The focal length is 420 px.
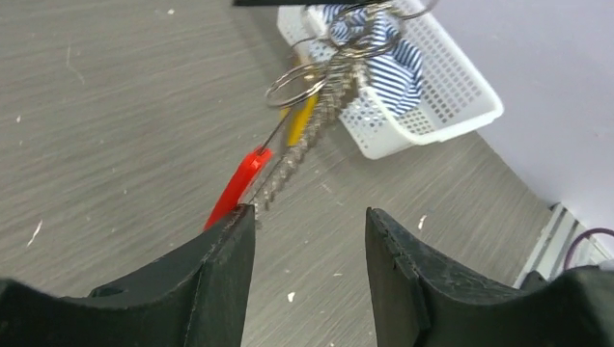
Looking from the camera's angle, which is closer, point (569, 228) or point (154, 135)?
point (154, 135)

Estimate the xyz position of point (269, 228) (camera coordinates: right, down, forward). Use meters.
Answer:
(-0.041, 0.061, 0.464)

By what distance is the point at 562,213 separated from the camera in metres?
0.739

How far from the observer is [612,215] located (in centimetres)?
70.8

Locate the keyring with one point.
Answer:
(293, 155)

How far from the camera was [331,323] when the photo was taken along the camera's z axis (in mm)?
436

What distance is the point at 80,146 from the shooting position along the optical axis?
0.421 meters

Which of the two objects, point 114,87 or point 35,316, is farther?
point 114,87

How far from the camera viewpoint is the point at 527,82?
711 millimetres

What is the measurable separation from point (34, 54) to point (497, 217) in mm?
663

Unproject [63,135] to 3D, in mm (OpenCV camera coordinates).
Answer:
(-244, -38, 419)

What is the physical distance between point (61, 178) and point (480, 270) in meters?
0.522

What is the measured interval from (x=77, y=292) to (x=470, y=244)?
1.612 feet

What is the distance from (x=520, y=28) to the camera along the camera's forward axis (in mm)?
684

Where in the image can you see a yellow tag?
[299, 120]

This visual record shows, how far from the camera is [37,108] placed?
421mm

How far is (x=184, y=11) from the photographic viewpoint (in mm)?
594

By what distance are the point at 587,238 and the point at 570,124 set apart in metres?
0.209

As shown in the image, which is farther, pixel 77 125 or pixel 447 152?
pixel 447 152
